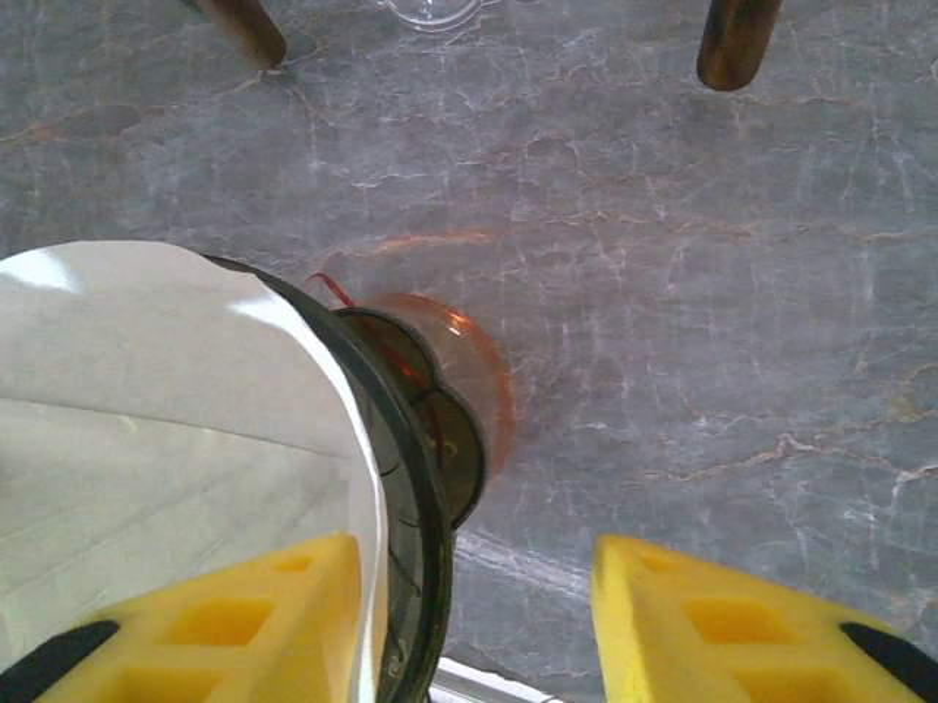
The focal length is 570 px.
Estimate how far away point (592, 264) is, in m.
0.250
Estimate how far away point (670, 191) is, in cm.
24.4
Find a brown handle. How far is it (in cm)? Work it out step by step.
Pixel: (737, 30)
Opposite edges: (703, 34), (766, 49)
Size in pixels = √((766 − 703)² + (49 − 34)²) = 65 px
True size ≈ 2.2 cm
Distance from the camera = focal length × true size / size in pixels = 570 × 2.2 / 65 = 19.3 cm
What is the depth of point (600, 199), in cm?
24.9
